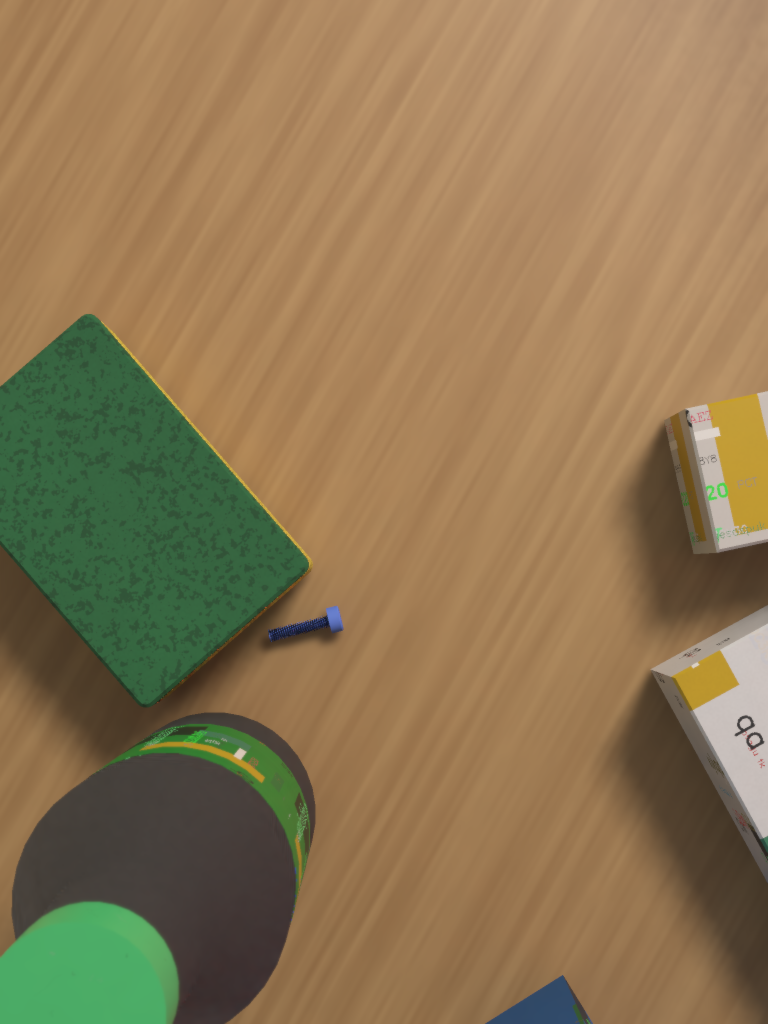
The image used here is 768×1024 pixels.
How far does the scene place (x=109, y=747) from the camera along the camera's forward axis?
507 mm

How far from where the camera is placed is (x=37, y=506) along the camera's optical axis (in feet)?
1.565

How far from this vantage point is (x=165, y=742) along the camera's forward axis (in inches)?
16.43

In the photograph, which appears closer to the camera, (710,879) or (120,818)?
(120,818)

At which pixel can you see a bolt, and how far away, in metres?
(309,625), 0.503 metres

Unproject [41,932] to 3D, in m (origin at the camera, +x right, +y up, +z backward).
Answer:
(-0.055, -0.068, -0.276)

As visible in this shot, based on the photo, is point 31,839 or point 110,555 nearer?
point 31,839

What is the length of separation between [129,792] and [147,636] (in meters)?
0.121

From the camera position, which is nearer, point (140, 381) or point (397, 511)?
point (140, 381)

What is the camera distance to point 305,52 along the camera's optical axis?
0.515 meters

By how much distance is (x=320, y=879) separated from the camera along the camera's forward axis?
1.660 feet

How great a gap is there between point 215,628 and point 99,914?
0.640 feet

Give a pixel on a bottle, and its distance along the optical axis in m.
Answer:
(162,881), 0.323 m

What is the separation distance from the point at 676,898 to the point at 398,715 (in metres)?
0.098

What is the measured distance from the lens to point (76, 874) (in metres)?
0.330

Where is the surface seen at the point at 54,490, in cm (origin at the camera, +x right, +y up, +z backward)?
(-9.2, 0.6, -47.7)

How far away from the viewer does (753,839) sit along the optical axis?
48.4 cm

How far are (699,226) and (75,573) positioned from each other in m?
0.210

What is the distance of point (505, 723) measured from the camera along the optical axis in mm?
508
